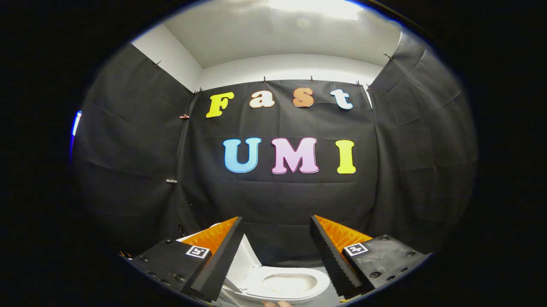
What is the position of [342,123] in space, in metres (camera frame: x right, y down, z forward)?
(0.592, -0.371, 1.133)

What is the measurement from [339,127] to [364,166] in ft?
1.448

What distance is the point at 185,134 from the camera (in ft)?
4.107

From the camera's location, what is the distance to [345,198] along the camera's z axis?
936mm

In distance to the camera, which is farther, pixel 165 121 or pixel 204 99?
pixel 204 99

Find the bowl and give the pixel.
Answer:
(287, 285)

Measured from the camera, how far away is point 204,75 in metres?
2.074

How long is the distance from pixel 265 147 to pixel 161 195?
1.104 m

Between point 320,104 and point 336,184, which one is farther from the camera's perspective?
point 320,104

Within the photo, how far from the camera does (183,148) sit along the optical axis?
1189mm

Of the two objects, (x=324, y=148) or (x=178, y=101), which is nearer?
(x=324, y=148)

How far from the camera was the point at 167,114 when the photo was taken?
1.077 m

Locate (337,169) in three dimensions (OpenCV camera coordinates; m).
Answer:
(0.464, 0.095, 1.006)

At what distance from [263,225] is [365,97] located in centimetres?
178.3

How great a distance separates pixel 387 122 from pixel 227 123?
1501mm

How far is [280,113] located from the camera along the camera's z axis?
1216mm

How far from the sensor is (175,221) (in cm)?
98.2

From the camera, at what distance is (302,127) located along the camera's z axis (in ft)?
3.768
